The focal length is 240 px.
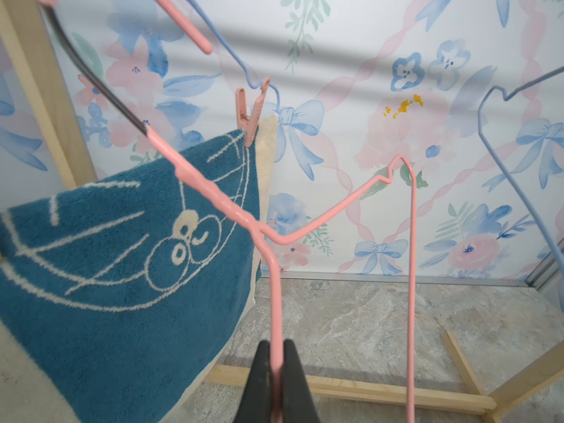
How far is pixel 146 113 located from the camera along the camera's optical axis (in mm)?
435

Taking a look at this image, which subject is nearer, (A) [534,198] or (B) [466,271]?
(A) [534,198]

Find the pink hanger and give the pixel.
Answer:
(261, 227)

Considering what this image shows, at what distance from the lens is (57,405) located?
16.4 cm

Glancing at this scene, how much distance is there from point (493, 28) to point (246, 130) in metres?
0.472

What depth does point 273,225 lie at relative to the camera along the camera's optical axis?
22.98 inches

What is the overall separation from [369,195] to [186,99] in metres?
0.431

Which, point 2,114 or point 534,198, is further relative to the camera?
point 534,198

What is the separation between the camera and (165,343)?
0.250m

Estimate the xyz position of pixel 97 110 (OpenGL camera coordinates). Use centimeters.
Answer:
(-33.6, 17.2, -42.5)

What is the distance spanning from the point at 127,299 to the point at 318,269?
1.761 feet

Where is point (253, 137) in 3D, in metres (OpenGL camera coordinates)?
(-0.034, 0.081, -0.281)

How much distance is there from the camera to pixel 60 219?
0.134 metres

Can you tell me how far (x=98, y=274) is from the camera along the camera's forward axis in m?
0.164

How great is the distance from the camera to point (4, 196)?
1.107 ft

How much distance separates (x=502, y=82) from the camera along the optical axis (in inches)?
18.11

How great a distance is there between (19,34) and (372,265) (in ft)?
2.378

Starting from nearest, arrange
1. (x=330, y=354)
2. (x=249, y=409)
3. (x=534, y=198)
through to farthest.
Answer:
1. (x=249, y=409)
2. (x=330, y=354)
3. (x=534, y=198)
